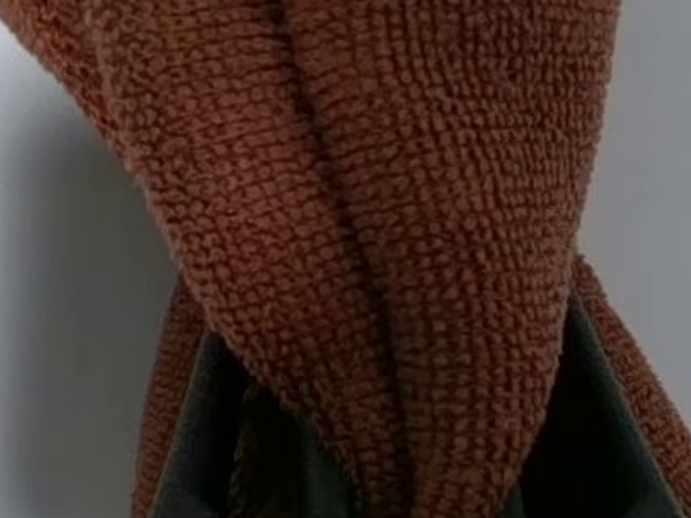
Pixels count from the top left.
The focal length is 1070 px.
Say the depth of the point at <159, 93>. 0.087 meters
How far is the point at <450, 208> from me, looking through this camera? 0.087 meters
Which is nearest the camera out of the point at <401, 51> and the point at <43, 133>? the point at <401, 51>
